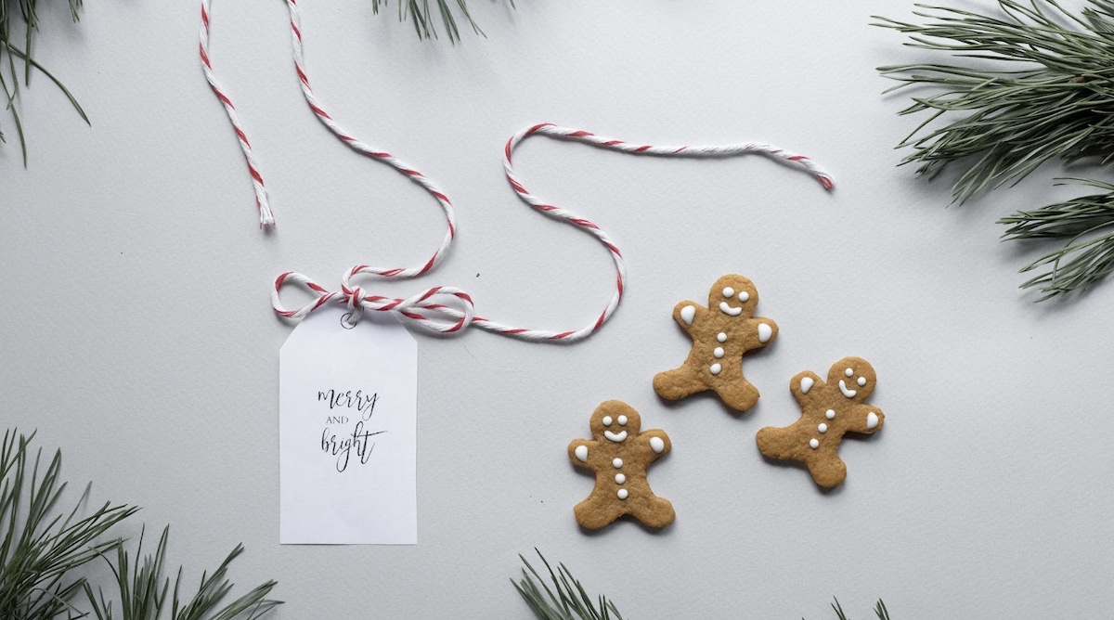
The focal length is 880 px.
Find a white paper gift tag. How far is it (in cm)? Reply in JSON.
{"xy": [347, 431], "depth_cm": 32.0}
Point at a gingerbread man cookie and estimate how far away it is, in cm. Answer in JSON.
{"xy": [718, 344], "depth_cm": 31.5}
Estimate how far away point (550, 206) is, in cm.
31.9
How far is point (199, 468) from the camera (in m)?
0.32
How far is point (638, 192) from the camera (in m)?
0.32
